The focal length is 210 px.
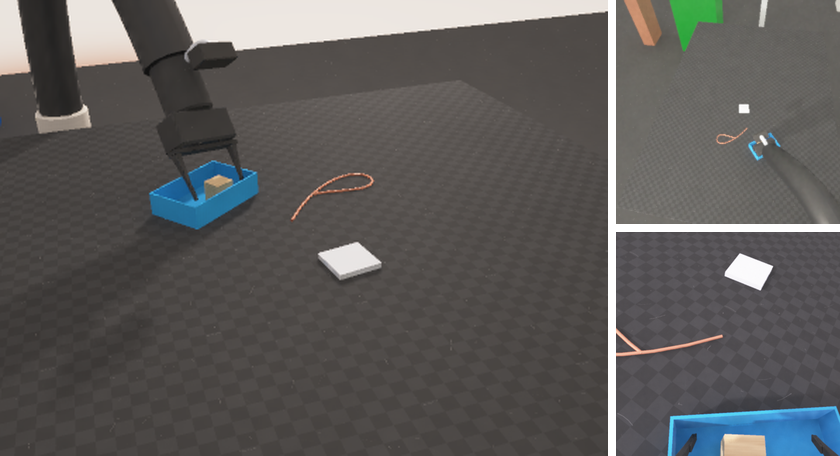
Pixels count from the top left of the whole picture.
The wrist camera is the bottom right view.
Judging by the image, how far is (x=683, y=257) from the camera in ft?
0.94

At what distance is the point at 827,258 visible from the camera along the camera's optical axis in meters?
0.34

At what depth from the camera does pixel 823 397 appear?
0.19 meters

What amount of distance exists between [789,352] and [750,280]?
0.11 metres

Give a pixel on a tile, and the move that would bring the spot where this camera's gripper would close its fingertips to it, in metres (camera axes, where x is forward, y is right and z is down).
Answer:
(749,271), offset (0.131, 0.010, -0.166)

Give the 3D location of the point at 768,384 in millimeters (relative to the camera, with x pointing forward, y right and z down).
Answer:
(193, 38, 38)

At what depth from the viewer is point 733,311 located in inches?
9.47

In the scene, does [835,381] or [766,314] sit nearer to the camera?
[835,381]

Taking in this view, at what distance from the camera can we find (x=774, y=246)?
33.7cm

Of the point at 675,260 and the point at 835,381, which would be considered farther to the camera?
the point at 675,260

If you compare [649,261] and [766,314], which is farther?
[649,261]

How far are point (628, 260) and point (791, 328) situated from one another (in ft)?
0.73

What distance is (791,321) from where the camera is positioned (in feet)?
0.80

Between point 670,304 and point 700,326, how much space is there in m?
0.05

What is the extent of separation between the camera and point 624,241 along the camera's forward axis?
0.947 feet

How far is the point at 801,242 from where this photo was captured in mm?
357

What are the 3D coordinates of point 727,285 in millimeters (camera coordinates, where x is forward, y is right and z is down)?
(265, -1, -76)

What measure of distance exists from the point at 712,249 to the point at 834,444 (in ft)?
0.94
